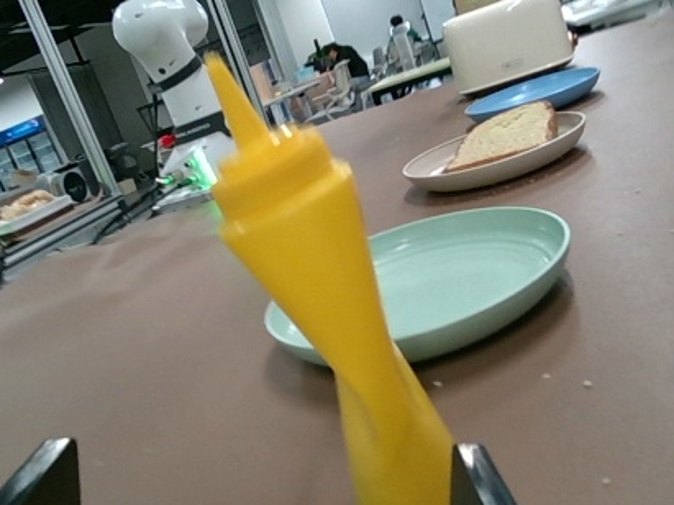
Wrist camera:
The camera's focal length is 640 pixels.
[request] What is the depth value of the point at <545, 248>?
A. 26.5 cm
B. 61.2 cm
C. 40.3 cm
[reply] C
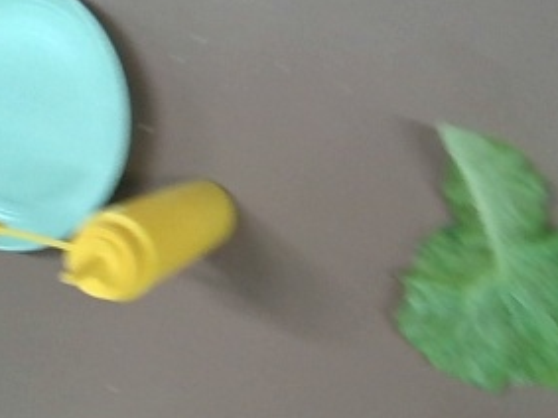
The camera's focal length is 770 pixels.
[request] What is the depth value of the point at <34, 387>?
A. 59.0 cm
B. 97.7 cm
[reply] A
